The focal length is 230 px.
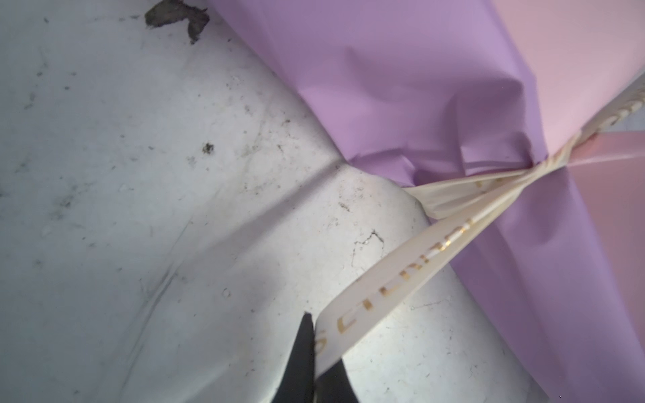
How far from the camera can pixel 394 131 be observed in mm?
108

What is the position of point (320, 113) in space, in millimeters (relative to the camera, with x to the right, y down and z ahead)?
(2, -41, 116)

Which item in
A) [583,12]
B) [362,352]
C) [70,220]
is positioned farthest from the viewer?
[362,352]

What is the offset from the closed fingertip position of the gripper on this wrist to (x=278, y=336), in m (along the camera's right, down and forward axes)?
(-0.019, 0.018, 0.027)

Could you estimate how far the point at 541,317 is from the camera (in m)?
0.104

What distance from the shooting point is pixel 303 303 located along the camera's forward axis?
0.126 metres

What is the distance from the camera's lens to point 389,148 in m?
0.120

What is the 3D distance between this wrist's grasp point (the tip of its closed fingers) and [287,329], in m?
0.036

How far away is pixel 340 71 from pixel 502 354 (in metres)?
0.197

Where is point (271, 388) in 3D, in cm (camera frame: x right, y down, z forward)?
(-2.3, 9.2, 11.8)

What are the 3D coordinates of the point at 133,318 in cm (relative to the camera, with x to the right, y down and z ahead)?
(-8.7, 5.3, 10.7)

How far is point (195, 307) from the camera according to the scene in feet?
0.373

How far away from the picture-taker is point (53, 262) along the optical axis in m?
0.102

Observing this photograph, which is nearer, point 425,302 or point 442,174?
point 442,174

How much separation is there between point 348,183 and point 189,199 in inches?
3.51

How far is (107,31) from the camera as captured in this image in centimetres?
11.9

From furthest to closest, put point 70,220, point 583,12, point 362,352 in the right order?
1. point 362,352
2. point 70,220
3. point 583,12

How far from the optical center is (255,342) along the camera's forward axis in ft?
0.388

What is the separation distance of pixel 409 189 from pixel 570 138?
69 millimetres

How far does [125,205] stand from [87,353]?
0.063 metres

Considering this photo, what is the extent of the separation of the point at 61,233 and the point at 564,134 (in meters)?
0.204

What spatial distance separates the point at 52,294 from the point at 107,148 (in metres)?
0.066

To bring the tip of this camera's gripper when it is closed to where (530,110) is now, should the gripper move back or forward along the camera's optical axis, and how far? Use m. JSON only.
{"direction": "back", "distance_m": 0.024}

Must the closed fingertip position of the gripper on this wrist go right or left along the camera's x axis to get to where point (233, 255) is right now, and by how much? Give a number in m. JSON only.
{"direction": "left", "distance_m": 0.043}

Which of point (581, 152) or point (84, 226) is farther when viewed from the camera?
point (84, 226)

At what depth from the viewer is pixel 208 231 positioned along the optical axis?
0.119 m

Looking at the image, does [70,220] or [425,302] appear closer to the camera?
[70,220]
